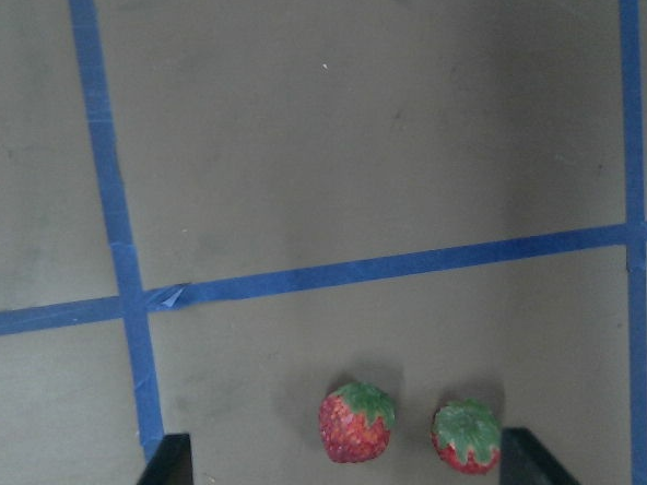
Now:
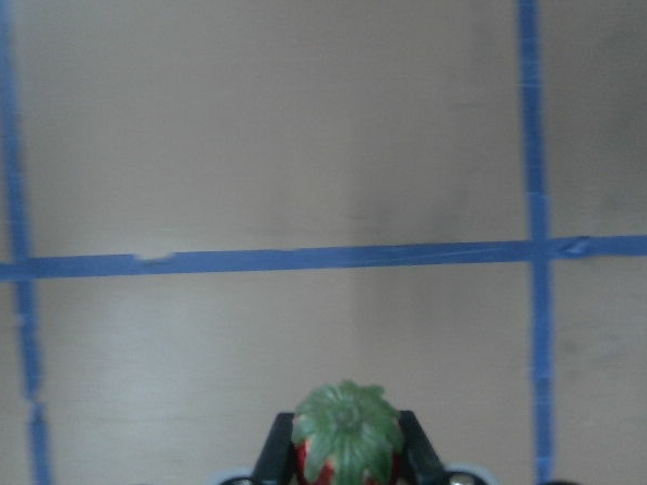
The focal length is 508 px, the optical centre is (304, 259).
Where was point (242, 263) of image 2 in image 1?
out of view
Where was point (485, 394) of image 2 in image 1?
[92, 465]
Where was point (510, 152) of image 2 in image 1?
[84, 198]
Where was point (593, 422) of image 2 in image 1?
[218, 479]
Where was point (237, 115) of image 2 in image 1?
out of view
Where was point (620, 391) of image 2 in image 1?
[243, 444]
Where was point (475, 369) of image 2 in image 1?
[77, 440]
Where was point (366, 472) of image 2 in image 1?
moved
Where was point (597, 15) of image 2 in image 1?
[167, 38]
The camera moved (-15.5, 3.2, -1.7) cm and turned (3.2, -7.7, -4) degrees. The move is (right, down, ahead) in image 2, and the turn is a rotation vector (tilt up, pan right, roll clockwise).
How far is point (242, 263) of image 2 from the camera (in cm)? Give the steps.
In image 1: out of view, so can't triangulate
Depth by eye ≈ 23.7 cm
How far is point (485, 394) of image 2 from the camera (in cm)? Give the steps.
In image 1: (92, 465)
Lens distortion: small
Corrected for the turn = (92, 465) rotated by (-3.2, 7.7, 4) degrees = (150, 475)
Shift in x = 150 − 485 = -335 px
Pixels from centre = 150 − 304 = -154 px
Depth = (focal length × move right − pixels from centre × move ahead) ÷ shift = (508 × (-15.5) − (-154) × (-1.7)) ÷ (-335) = (-7874 − 261.8) ÷ (-335) = -8135.8 ÷ (-335) = 24.3 cm
